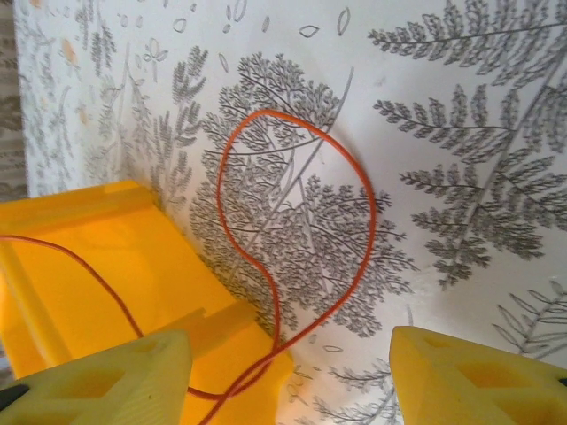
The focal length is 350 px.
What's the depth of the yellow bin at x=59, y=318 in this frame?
The camera is 4.8 inches from the yellow bin.
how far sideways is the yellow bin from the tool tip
Probably 3.2 inches to the left.
